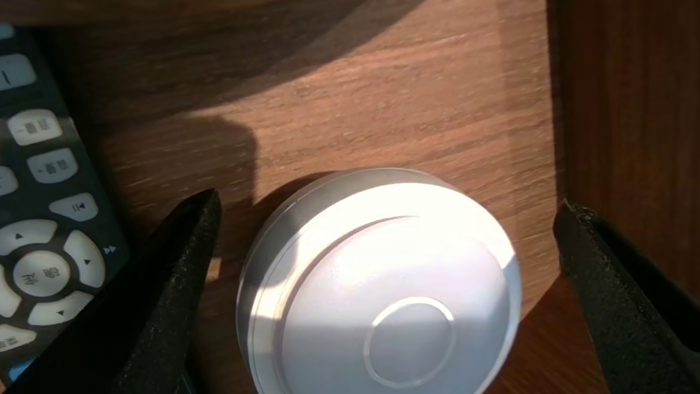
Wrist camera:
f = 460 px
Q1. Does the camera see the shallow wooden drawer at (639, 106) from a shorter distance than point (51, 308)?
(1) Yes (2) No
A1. 2

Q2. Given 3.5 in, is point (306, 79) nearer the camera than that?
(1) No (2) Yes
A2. 1

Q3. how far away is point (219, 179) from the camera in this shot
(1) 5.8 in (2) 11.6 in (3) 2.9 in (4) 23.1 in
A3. 1

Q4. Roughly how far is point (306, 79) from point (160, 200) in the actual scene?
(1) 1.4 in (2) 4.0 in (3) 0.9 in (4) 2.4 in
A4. 4

